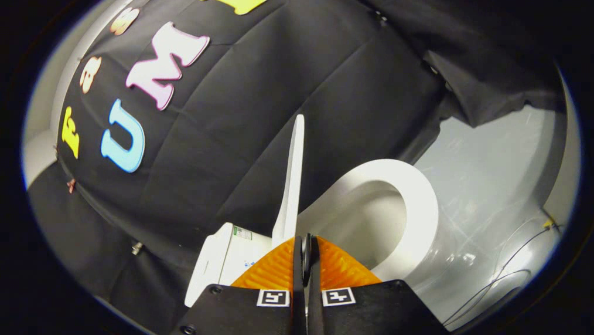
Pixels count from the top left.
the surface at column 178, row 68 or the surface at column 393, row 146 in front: The surface at column 178, row 68
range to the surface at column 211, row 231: 80.6 cm
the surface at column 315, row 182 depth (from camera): 75.8 cm
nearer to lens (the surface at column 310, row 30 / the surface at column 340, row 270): The surface at column 340, row 270
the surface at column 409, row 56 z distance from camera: 57.1 cm
